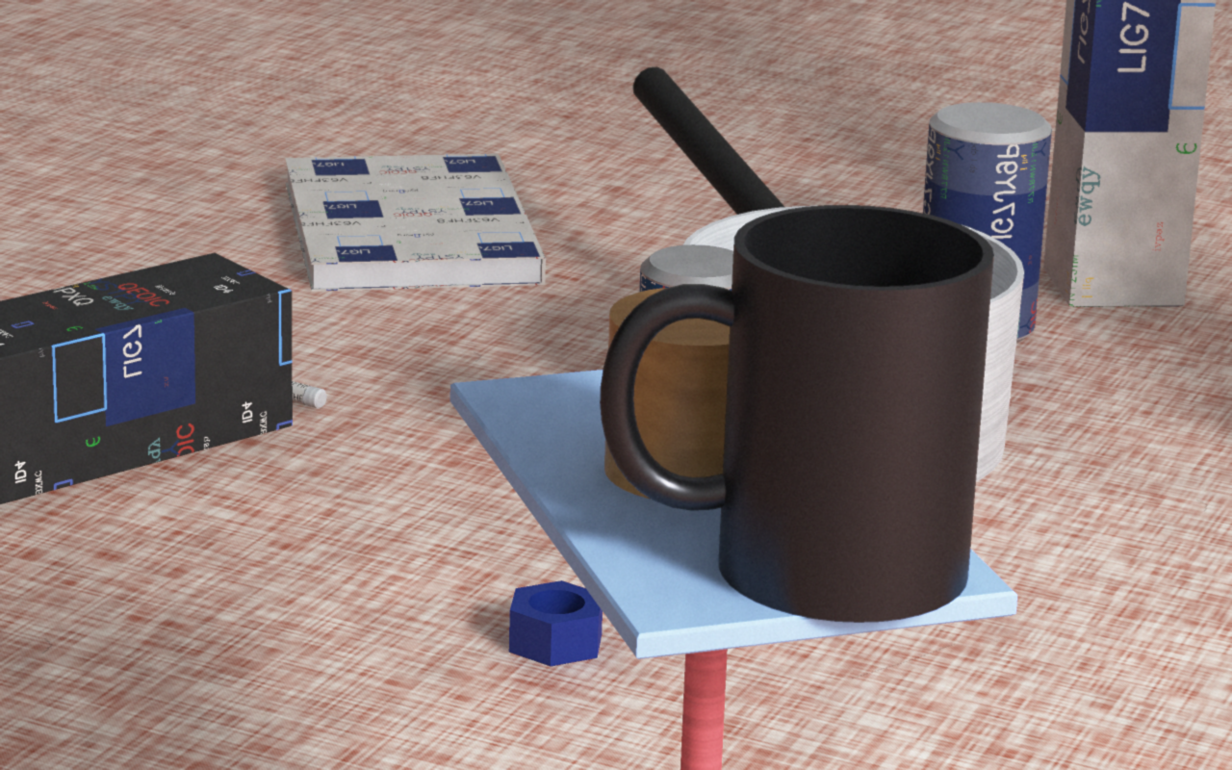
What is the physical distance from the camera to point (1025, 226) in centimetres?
174.4

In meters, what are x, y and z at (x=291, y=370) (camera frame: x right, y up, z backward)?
(-0.162, 0.007, -1.620)

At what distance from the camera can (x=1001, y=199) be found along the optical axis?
5.682 ft

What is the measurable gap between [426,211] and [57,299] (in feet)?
1.196

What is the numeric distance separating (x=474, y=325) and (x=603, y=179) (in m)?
0.275

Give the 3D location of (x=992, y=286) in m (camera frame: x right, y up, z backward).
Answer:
(0.191, 0.050, -1.646)

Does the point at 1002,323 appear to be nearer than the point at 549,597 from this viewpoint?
No

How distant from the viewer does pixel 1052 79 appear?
2.265 metres

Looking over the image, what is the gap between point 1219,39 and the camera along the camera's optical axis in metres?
2.377

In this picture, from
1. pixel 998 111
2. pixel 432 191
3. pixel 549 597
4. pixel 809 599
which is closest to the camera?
pixel 809 599

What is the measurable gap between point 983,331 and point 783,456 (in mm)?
67

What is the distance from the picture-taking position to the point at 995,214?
173.5 centimetres

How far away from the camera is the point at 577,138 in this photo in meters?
2.101

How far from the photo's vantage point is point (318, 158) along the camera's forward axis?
6.524ft

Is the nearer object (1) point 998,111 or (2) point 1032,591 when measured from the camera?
(2) point 1032,591

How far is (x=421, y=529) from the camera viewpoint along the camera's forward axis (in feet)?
4.985

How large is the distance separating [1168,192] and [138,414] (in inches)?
23.85
